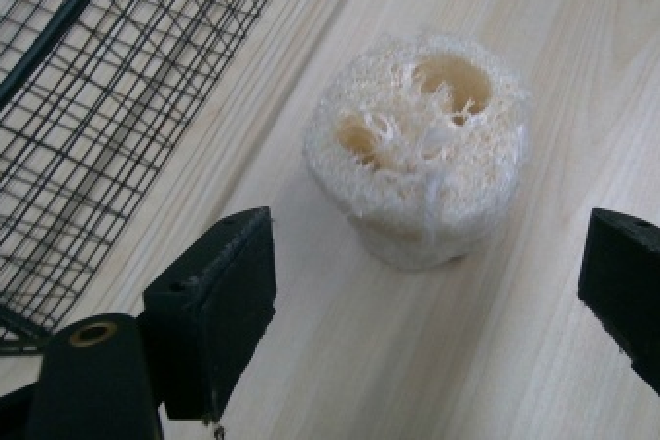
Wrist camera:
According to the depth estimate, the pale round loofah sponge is 10.7 centimetres from the camera.
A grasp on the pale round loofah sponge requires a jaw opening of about 6.2 centimetres.
